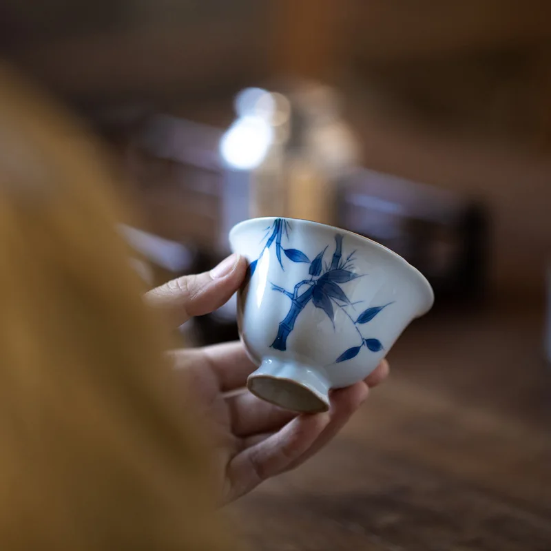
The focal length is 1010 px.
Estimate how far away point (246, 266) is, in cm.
38.3
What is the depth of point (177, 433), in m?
0.246
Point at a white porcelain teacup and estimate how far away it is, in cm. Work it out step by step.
Location: (319, 307)
Edge pixels: (250, 390), (374, 242)
Apparent size = √((374 − 250)² + (390 − 242)²) = 193 px
True size ≈ 7.0 cm
Depth = focal length × true size ÷ apparent size = 1010 × 7.0 ÷ 193 = 36.6 cm
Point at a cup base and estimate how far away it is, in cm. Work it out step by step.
Location: (290, 386)
Edge pixels: (251, 374), (328, 397)
Apparent size = √((328 − 251)² + (397 − 374)²) = 80 px
True size ≈ 3.0 cm
Depth = focal length × true size ÷ apparent size = 1010 × 3.0 ÷ 80 = 37.9 cm
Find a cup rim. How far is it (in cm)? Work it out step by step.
Location: (358, 237)
Edge pixels: (242, 220), (432, 290)
Apparent size = √((432 − 242)² + (290 − 220)²) = 202 px
True size ≈ 7.4 cm
Depth = focal length × true size ÷ apparent size = 1010 × 7.4 ÷ 202 = 37.0 cm
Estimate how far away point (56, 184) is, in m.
0.241
